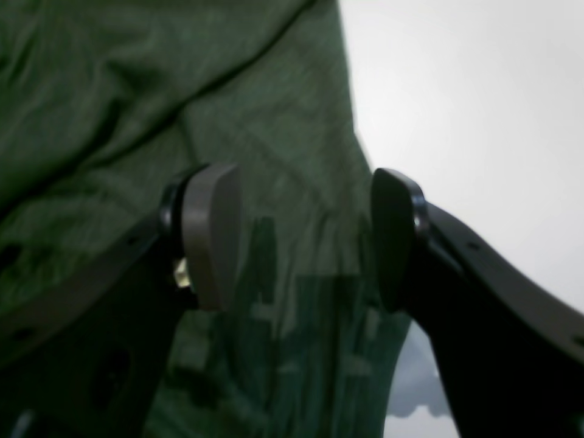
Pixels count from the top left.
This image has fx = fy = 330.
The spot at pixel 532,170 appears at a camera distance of 168 mm.
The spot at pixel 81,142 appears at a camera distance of 194 mm.
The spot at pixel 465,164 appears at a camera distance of 172 mm.
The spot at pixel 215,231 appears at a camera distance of 89 mm.
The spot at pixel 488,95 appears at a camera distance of 169 mm.
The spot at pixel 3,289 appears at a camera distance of 206 mm.
